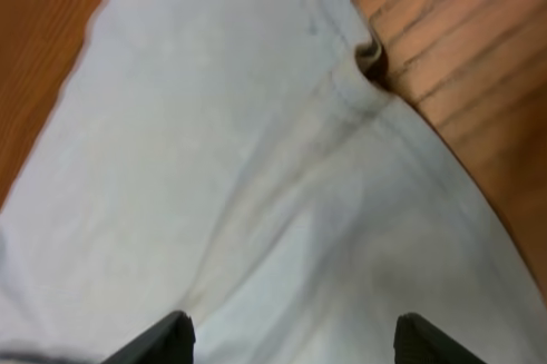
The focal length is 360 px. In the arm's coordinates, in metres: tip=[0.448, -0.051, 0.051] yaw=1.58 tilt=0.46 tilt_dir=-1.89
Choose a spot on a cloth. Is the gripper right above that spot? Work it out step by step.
Cloth: pixel (243, 194)
Spot straight below the gripper: (356, 246)
Offset right in the image ≈ -0.054 m
Offset up in the image ≈ 0.015 m
Image right, in the arm's axes = (cos(yaw), sin(yaw)) = (cos(1.58), sin(1.58)) = (-0.009, 1.000)
Image up, in the arm's axes = (-sin(yaw), cos(yaw)) = (-1.000, -0.009)
Move = offset right × image right + offset up × image up = -0.054 × (-0.009, 1.000) + 0.015 × (-1.000, -0.009) = (-0.015, -0.054) m
New position = tip + move = (0.448, -0.051) + (-0.015, -0.054) = (0.433, -0.105) m
Distance to move = √((-0.015)² + (-0.054)²) = 0.056 m
Lined up (within 0.02 m)? 0.056 ≥ 0.02, so no
